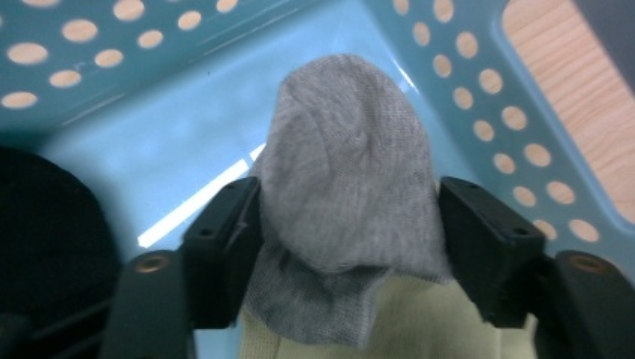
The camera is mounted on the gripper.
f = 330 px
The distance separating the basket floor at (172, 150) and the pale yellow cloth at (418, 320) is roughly 11.5 centimetres.
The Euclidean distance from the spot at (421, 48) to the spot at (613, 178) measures 11.8 centimetres.
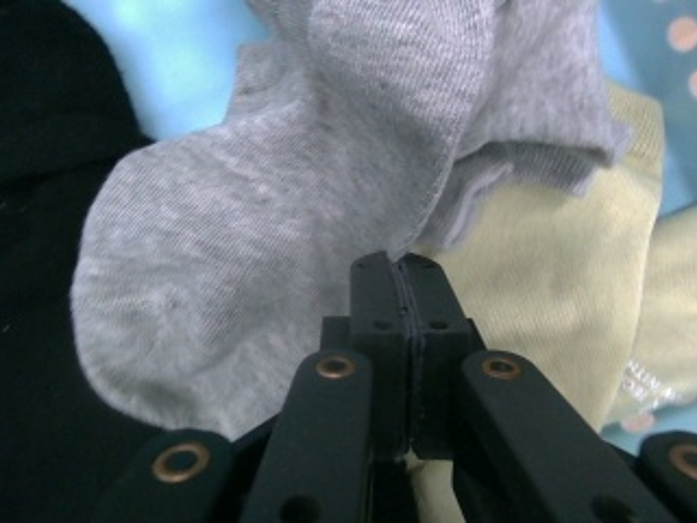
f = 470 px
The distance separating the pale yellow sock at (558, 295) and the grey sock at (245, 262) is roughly 8.6 centimetres.
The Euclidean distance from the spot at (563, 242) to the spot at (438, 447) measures 7.7 centimetres.
